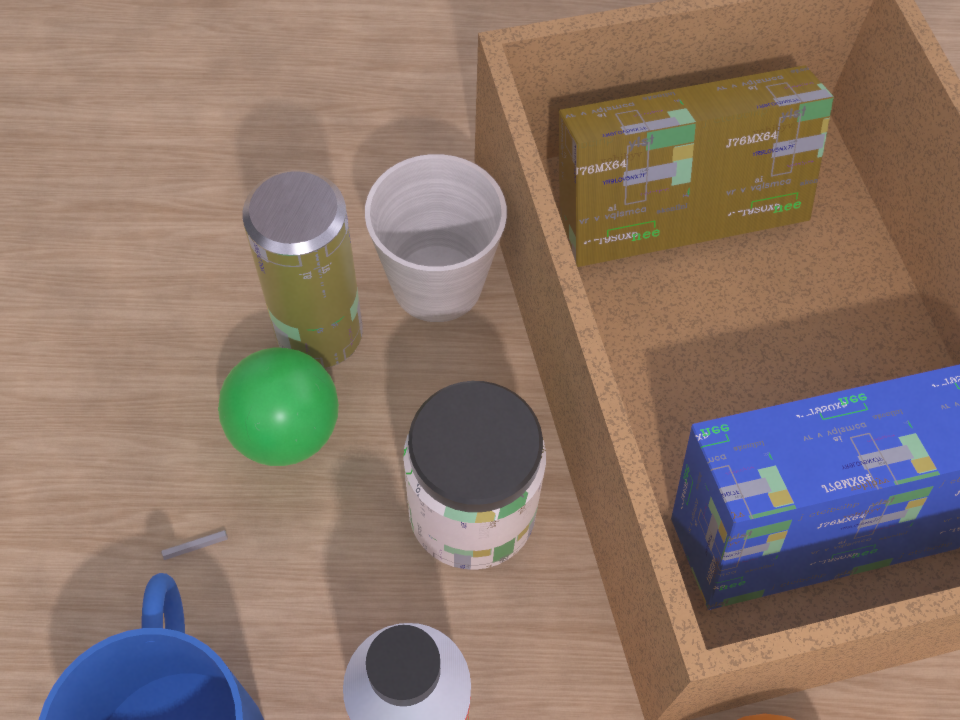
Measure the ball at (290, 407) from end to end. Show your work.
Actual span: about 6.5 cm
Opposite edges: (218, 407), (338, 407)
Apparent span = 338 - 218 = 120 px
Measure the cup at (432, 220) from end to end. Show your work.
Actual span: about 9.5 cm
Opposite edges: (402, 306), (455, 157)
Apparent span = sqrt((455 - 402)^2 + (306 - 157)^2) = 158 px
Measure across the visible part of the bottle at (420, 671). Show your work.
Actual span: about 5.3 cm
Opposite edges: (346, 671), (468, 671)
Apparent span = 468 - 346 = 122 px
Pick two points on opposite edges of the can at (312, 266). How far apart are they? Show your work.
Actual span: about 5.0 cm
Opposite edges: (260, 280), (352, 257)
Apparent span = sqrt((352 - 260)^2 + (280 - 257)^2) = 95 px
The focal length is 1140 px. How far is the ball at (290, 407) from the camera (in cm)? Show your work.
Depth = focal length * actual span / apparent span = 1140 * 6.5 / 120 = 61.8 cm
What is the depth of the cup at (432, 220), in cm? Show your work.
Depth = focal length * actual span / apparent span = 1140 * 9.5 / 158 = 68.5 cm
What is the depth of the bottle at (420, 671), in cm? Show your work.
Depth = focal length * actual span / apparent span = 1140 * 5.3 / 122 = 49.5 cm
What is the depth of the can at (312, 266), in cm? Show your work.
Depth = focal length * actual span / apparent span = 1140 * 5.0 / 95 = 60.0 cm
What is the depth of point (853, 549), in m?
0.596
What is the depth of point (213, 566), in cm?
63.0
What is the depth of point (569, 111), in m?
0.669
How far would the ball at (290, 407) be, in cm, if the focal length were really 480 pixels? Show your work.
Depth = focal length * actual span / apparent span = 480 * 6.5 / 120 = 26.0 cm
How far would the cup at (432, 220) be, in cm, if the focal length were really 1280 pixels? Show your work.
Depth = focal length * actual span / apparent span = 1280 * 9.5 / 158 = 77.0 cm
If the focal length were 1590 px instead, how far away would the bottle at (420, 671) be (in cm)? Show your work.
Depth = focal length * actual span / apparent span = 1590 * 5.3 / 122 = 69.1 cm
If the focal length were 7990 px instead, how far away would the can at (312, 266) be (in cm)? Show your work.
Depth = focal length * actual span / apparent span = 7990 * 5.0 / 95 = 420.5 cm
